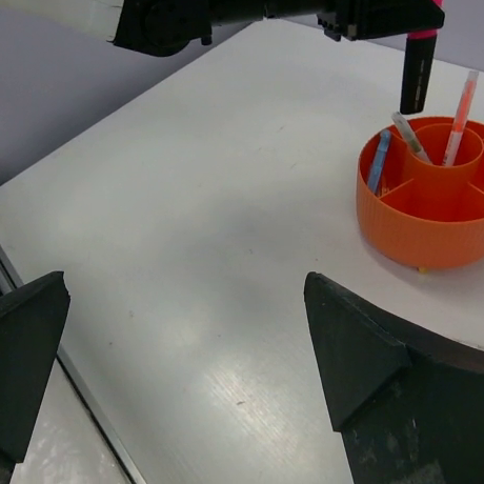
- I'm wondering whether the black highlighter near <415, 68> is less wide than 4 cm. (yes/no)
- yes
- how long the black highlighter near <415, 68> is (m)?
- 0.075 m
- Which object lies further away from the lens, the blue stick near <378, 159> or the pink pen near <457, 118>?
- the blue stick
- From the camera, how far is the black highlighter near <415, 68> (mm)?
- 388 mm
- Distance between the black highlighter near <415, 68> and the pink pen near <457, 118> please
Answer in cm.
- 6.1 cm
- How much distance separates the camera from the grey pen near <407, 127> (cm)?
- 36.2 cm
